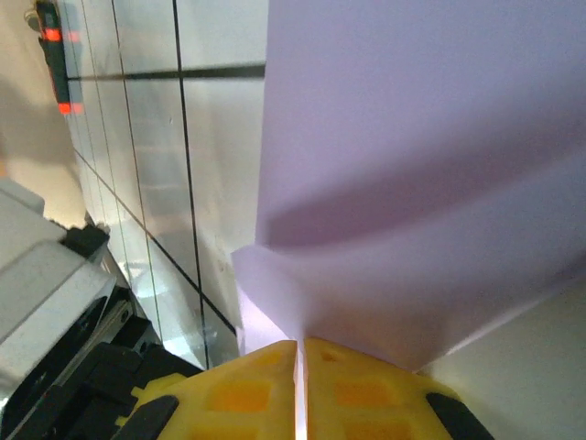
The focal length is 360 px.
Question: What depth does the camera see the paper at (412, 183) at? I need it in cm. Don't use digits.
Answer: six centimetres

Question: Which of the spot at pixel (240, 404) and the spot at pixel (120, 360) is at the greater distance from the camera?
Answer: the spot at pixel (120, 360)

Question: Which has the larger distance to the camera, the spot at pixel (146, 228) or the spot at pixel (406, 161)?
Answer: the spot at pixel (146, 228)

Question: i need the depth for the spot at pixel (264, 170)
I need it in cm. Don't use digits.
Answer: eleven centimetres

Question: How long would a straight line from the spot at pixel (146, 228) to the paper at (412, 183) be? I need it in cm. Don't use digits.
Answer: twenty-two centimetres

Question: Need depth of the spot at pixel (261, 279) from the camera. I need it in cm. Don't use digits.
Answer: eleven centimetres

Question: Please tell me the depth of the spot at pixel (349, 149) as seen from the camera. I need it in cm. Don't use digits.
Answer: eight centimetres

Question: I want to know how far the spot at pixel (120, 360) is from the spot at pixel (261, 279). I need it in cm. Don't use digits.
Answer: eight centimetres

